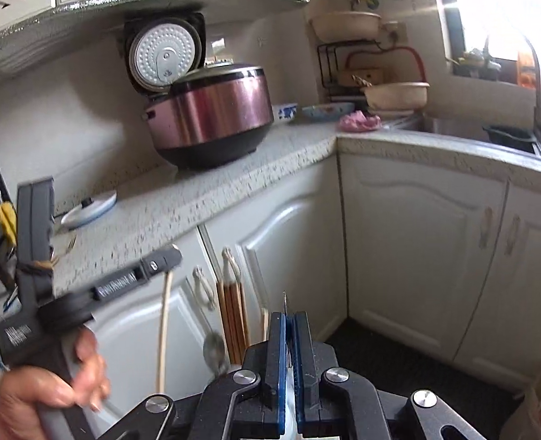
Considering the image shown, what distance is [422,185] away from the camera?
23.81 inches

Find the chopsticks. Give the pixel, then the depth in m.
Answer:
(232,318), 0.304 m

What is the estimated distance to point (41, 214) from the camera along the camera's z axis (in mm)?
135

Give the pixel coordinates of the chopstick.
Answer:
(164,331)

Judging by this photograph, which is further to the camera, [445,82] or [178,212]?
[445,82]

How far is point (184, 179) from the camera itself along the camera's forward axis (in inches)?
23.81

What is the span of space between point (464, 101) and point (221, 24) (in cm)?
96.6

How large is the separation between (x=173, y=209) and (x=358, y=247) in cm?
60.6

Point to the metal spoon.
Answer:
(286, 435)

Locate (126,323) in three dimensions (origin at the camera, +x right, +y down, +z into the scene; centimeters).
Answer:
(-25.7, 17.5, 42.3)

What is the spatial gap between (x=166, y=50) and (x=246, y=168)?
1.546 feet

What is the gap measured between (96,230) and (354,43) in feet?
3.586

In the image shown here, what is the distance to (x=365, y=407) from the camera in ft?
0.193

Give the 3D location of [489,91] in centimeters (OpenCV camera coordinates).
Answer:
(79.9, -51.3, 72.7)

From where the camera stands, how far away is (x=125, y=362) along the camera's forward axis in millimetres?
424

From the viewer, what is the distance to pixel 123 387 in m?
0.424

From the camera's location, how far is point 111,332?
402 mm

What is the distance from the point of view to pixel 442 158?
51.4cm

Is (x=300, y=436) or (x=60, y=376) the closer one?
(x=60, y=376)

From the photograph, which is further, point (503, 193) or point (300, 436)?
point (503, 193)
